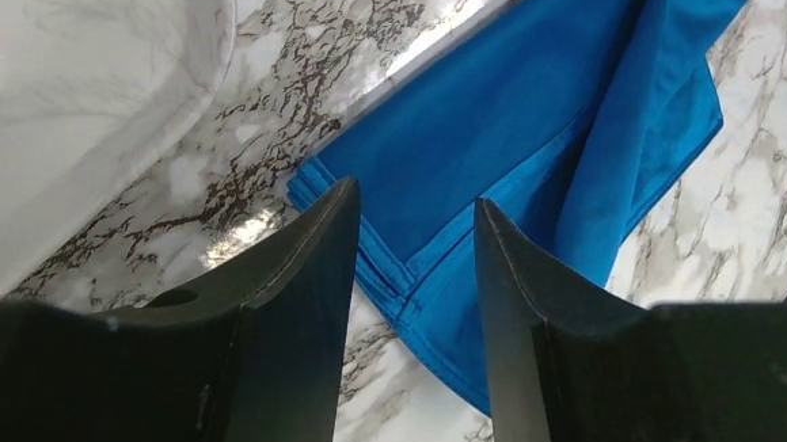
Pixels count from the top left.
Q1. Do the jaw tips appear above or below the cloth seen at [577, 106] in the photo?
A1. below

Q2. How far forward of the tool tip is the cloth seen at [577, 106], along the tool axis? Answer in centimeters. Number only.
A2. 8.8

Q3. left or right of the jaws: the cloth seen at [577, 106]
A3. right

